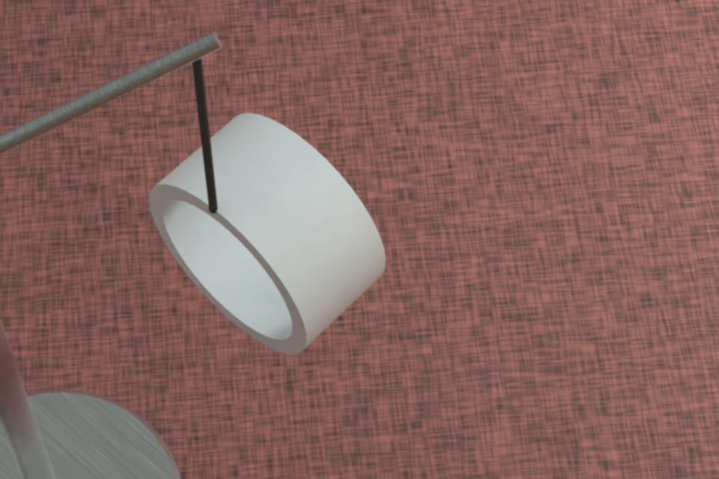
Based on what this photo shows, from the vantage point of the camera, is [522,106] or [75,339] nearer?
[75,339]

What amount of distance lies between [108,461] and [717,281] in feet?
1.136

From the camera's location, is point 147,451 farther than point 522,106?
No

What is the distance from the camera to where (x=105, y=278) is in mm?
984

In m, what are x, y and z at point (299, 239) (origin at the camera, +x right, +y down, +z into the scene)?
(-0.024, 0.000, 0.711)

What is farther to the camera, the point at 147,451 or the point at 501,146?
the point at 501,146

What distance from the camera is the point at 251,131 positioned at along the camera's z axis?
0.732 meters

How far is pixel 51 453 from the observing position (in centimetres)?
91.7

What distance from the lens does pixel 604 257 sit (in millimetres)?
995

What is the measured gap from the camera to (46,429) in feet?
3.031

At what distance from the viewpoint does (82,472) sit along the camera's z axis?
2.993 feet

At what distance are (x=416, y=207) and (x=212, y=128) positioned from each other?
12.9 cm

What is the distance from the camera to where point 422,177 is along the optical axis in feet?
3.346

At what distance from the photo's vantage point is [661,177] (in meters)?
1.022

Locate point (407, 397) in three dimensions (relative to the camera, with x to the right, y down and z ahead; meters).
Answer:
(0.025, 0.084, 0.951)

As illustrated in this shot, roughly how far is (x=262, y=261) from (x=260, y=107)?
0.346 meters

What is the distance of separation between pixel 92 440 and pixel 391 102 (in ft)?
0.890

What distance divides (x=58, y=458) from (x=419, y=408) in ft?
0.625

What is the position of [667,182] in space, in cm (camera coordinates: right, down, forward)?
(17.6, -3.2, 102.0)

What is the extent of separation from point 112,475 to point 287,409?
0.325ft

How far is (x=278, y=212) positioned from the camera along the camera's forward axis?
710 mm
